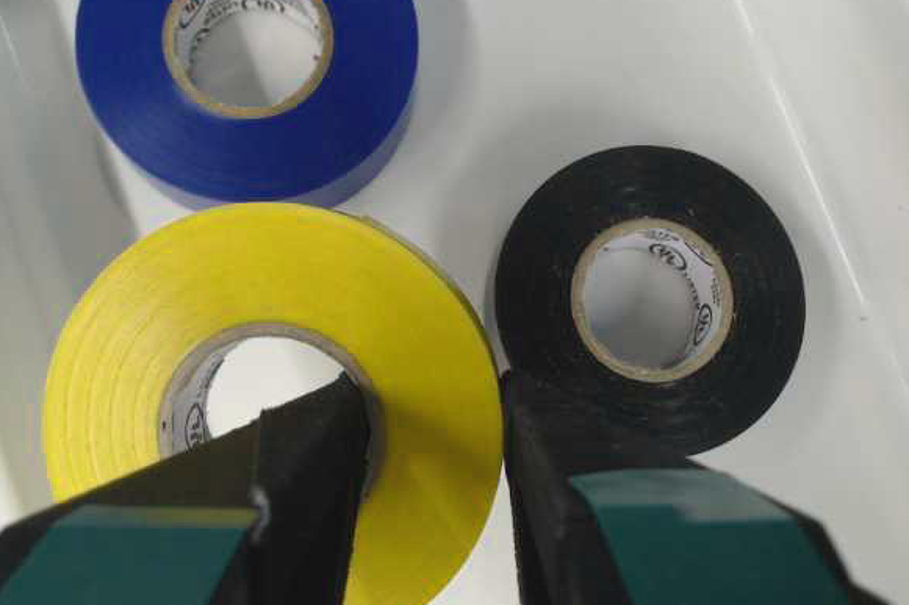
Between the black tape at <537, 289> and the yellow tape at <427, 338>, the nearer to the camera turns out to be the yellow tape.
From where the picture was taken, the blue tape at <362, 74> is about 22.5 cm away.
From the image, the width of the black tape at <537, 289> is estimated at 6.9 cm.
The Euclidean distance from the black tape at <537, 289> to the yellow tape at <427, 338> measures 8.3 cm.
